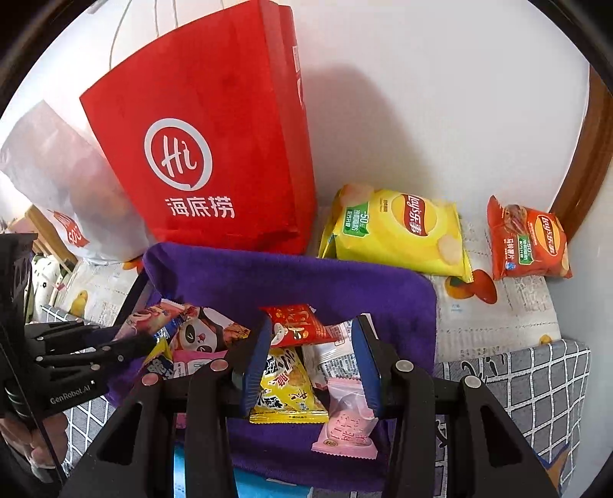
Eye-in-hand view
closest to cam between the red packet located at (x=299, y=326) and the yellow printed packet located at (x=286, y=387)?

The yellow printed packet is the nearer one.

Guess how far the spot at pixel (x=251, y=131) is from the lens. In mm, please.

About 155 millimeters from the camera.

Give me the direct distance from the pale pink packet located at (x=349, y=425) to the white packet located at (x=333, y=356). In mm, please.

My estimate is 63 millimeters.

I'm trying to figure out if the white packet located at (x=333, y=356) or the pale pink packet located at (x=349, y=425) is closer to the camera. Which?

The pale pink packet is closest.

If I'm looking through this camera, how far away is the panda packet located at (x=199, y=335)? In mm, please.

The camera is 184 millimeters from the panda packet located at (x=199, y=335).

the spot at pixel (x=163, y=181) vs the spot at pixel (x=354, y=142), which is further away

That's the spot at pixel (x=354, y=142).

